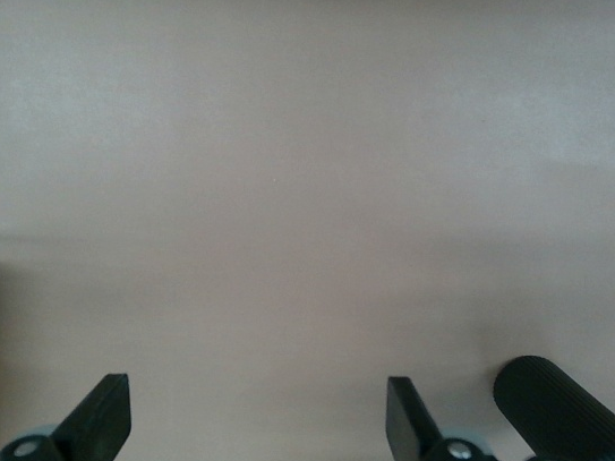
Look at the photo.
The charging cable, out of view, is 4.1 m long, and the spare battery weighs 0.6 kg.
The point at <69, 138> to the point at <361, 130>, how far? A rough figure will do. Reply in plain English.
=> The segment joining the point at <69, 138> and the point at <361, 130> has a length of 36 centimeters.
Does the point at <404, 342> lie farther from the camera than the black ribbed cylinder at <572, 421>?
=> Yes
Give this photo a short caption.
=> Gripper facing a plain pale surface
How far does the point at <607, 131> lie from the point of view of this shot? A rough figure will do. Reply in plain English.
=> The distance from the camera to the point at <607, 131> is 55 centimeters.
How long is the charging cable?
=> The charging cable is 4.1 m long.
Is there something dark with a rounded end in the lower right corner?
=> Yes, there is.
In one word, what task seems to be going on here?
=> Unclear
